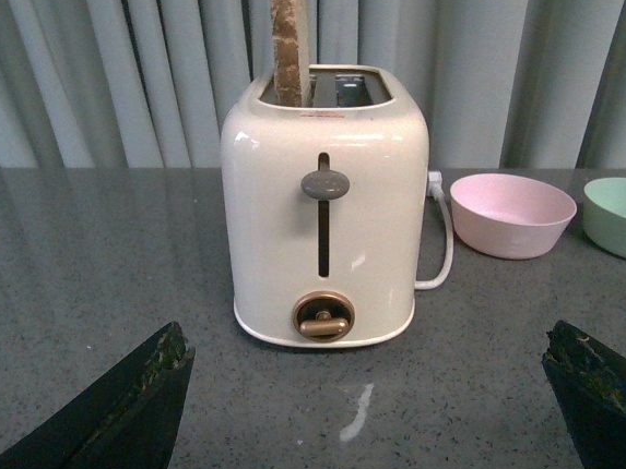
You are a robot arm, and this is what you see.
closest to lens, the spot at <97, 219> or the spot at <440, 135> ... spot at <97, 219>
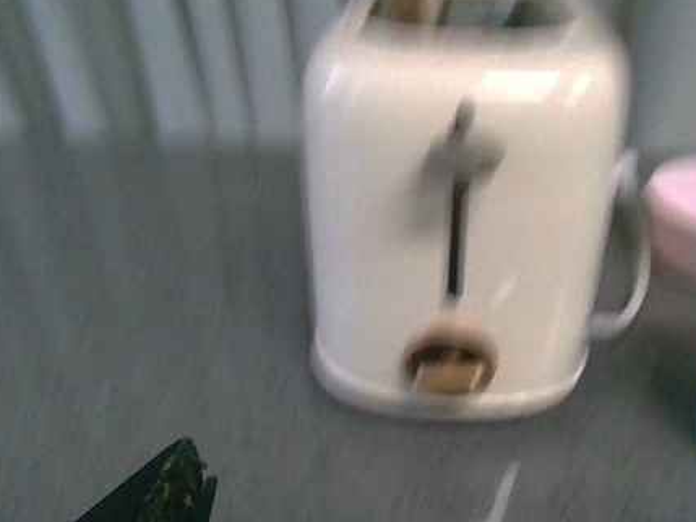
closest to lens, the spot at <382, 399> or the spot at <156, 248> ... spot at <382, 399>
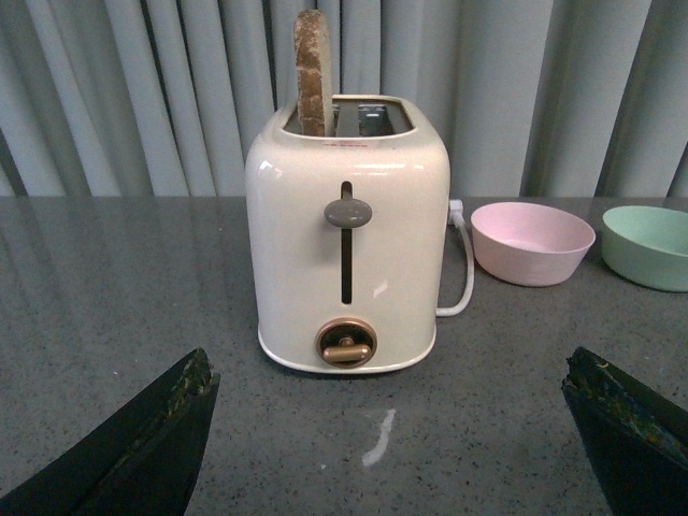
closest to lens, the spot at <141, 153> or the spot at <466, 298> ... spot at <466, 298>
